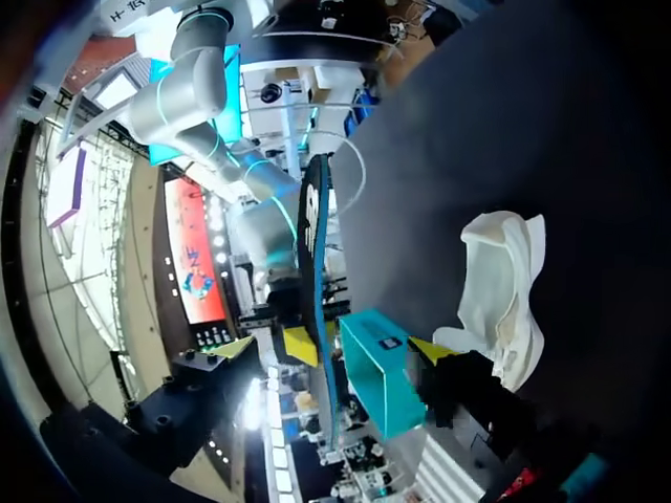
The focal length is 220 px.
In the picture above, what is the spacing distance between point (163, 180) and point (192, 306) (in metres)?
4.159

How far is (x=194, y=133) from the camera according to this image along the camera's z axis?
1.144 ft

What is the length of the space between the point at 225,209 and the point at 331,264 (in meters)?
4.983

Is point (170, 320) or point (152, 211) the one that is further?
point (170, 320)

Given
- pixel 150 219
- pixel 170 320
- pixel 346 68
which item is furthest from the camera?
pixel 170 320

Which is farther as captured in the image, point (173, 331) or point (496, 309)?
point (173, 331)

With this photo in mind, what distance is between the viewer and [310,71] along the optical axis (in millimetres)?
1486

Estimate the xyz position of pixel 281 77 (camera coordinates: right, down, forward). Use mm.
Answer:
(-670, -2322, 2104)

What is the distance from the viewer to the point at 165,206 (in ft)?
16.907

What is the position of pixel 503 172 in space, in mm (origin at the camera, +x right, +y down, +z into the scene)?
(242, -120, 230)

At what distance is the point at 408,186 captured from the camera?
0.473m

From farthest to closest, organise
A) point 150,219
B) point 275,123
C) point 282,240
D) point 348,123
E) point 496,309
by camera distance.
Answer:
point 150,219 > point 275,123 > point 348,123 > point 282,240 > point 496,309

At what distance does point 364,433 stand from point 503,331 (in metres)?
5.188

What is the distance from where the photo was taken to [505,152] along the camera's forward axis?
21.4 cm

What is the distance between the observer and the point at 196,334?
20.423ft

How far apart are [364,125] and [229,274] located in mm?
6878

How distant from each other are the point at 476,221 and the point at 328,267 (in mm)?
2473

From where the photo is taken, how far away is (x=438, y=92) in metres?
0.289

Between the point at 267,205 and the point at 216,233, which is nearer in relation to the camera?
the point at 267,205

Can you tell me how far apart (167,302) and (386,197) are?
7.492m

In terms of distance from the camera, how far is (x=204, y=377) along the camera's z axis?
0.212ft

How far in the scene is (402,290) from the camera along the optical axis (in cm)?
59.2

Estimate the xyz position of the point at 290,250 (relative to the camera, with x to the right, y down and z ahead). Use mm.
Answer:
(-80, -11, 410)
